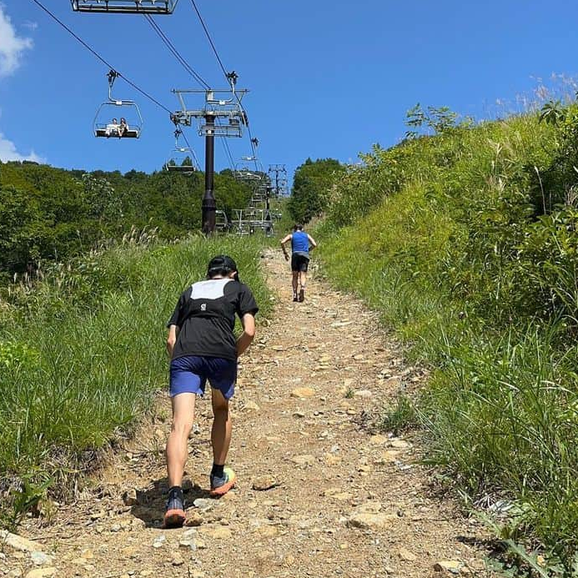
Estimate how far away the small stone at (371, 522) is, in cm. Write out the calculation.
Edges: (348, 518), (394, 518)
Real size ≈ 24.5 cm
Size in the image = 394 - 348 = 46 px
Focal length ≈ 600 px
Distance = focal length * real size / size in the image = 600 * 24.5 / 46 = 319.6 cm
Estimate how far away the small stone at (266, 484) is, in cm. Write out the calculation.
Edges: (251, 488), (280, 482)
Real size ≈ 19.2 cm
Size in the image = sqrt((280 - 251)^2 + (488 - 482)^2) = 30 px
Distance = focal length * real size / size in the image = 600 * 19.2 / 30 = 384.0 cm
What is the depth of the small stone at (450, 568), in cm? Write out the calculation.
Edges: (433, 565), (467, 568)
Real size ≈ 15.0 cm
Size in the image = sqrt((467 - 433)^2 + (568 - 565)^2) = 34 px
Distance = focal length * real size / size in the image = 600 * 15.0 / 34 = 264.7 cm
